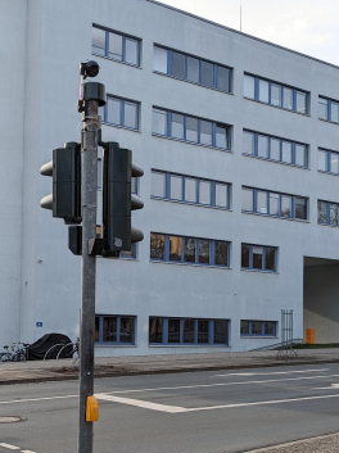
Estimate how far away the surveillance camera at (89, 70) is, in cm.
559.0
